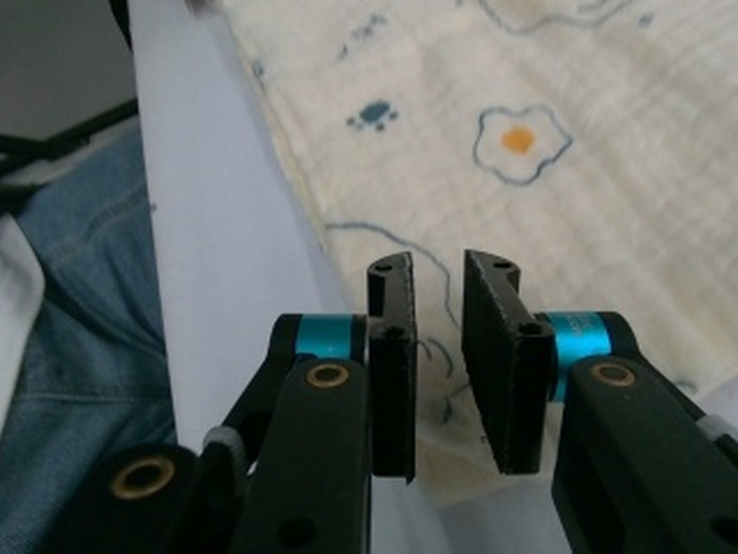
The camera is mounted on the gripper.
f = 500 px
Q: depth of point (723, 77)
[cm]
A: Roughly 14 centimeters
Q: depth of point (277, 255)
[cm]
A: Roughly 16 centimeters
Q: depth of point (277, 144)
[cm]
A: Roughly 18 centimeters
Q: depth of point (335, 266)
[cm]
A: Roughly 15 centimeters
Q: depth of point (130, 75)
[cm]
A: Roughly 147 centimeters
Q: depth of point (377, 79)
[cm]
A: Roughly 18 centimeters
